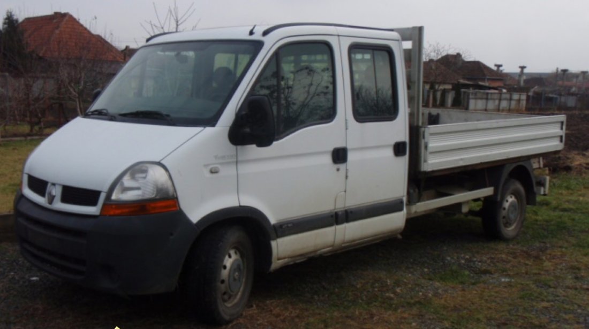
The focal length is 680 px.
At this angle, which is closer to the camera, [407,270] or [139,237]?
[139,237]

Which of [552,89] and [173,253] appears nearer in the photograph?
[173,253]

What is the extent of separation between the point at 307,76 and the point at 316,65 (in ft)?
0.52

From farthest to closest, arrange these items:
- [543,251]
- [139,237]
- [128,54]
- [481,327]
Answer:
[128,54], [543,251], [481,327], [139,237]

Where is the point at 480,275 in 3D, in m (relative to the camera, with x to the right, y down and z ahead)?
(1.85, 1.11, 6.79)

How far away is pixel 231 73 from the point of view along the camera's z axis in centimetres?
529

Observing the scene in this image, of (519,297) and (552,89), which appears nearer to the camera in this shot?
(519,297)

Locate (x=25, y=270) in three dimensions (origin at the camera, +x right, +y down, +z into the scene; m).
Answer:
(-2.45, 0.97, 6.17)

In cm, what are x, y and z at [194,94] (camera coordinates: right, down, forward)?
(-78, -54, 529)

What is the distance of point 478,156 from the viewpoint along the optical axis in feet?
23.9

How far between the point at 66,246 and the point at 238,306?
1.36 m

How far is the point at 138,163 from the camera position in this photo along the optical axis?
179 inches

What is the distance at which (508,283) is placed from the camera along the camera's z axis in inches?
255

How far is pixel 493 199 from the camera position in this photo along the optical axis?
7.95 m

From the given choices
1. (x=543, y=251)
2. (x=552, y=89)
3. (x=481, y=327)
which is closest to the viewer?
(x=481, y=327)

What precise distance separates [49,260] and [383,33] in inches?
141

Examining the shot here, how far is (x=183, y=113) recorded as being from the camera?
5133mm

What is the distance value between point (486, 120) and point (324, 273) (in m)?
3.07

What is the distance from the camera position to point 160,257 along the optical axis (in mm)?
4547

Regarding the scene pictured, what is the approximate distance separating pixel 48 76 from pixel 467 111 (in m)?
11.5

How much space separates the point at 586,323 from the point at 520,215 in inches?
117

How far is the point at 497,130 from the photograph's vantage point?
296 inches

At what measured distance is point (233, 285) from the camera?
5.10 meters
